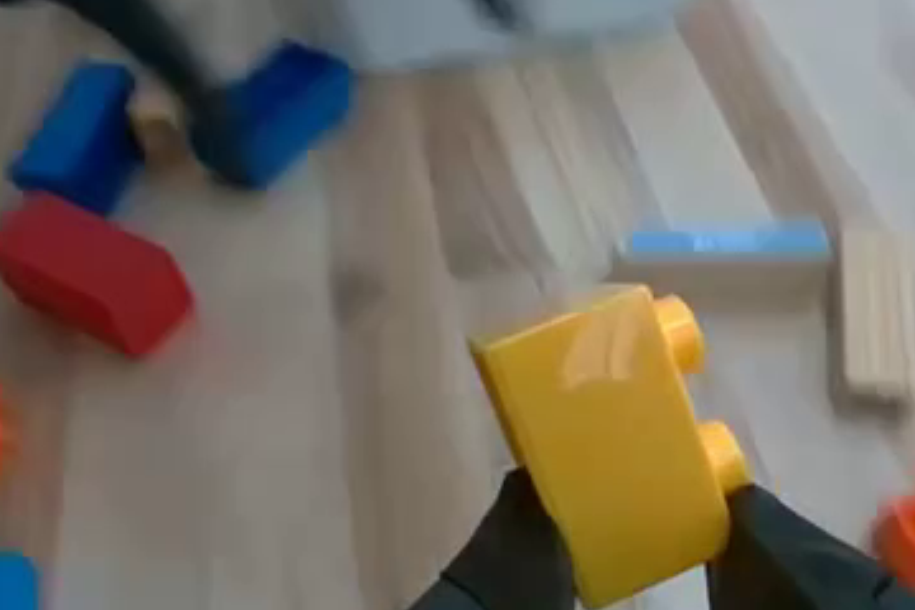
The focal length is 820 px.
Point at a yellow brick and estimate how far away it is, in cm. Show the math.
Location: (603, 428)
Edge pixels: (571, 312), (685, 570)
Size in the image = √((685 - 571)² + (570 - 312)²) = 282 px
Physical size ≈ 3.2 cm
Depth = focal length · physical size / size in the image = 820 · 3.2 / 282 = 9.3 cm
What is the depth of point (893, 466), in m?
0.269
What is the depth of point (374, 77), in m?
0.369
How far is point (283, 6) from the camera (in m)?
0.397
